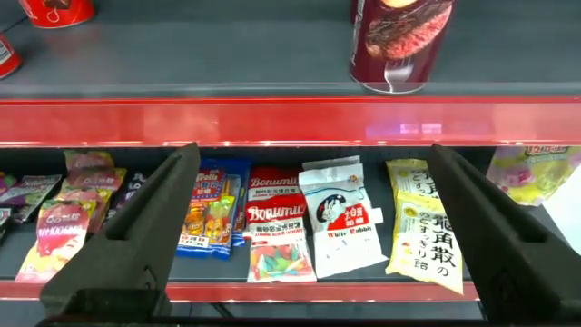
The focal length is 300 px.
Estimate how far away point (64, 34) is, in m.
0.327
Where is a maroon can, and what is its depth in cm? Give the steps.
Position in the image: (395, 41)
Endpoints: (352, 47), (438, 47)
Apparent size = 438 - 352 = 86 px
Actual size ≈ 6.0 cm
Distance from the camera = focal length · actual size / apparent size = 300 · 6.0 / 86 = 20.9 cm
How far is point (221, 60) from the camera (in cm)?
27.5
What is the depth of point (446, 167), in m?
0.112
